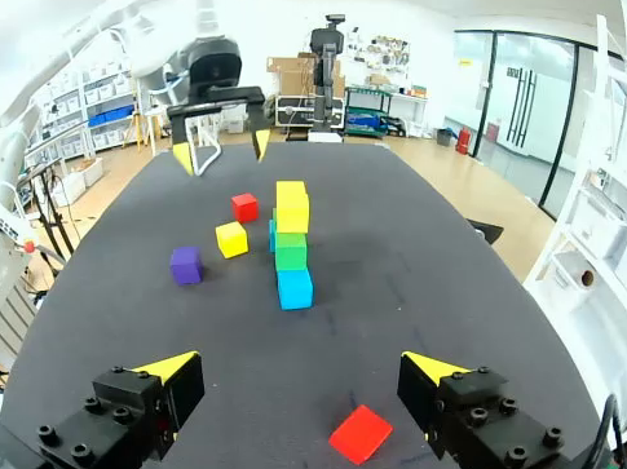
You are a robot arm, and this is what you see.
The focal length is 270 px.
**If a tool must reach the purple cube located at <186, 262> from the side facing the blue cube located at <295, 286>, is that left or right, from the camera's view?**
right

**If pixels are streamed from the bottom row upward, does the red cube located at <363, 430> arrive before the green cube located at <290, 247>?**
yes

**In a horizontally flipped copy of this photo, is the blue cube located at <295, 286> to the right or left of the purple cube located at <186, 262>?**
left

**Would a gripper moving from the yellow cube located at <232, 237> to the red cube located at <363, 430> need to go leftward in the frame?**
no

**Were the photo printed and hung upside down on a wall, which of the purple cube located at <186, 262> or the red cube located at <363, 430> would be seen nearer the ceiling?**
the red cube

